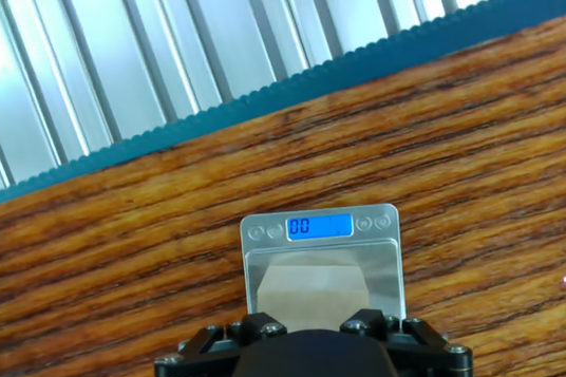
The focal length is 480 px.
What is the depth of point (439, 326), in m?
0.334
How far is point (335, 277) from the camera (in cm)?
25.6
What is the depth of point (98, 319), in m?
0.332
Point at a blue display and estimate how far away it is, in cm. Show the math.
Location: (327, 226)
Edges: (287, 229), (352, 224)
Size in the image = sqrt((352 - 287)^2 + (229 - 224)^2) = 65 px
True size ≈ 4.4 cm
Depth = focal length * true size / size in the image = 480 * 4.4 / 65 = 32.5 cm
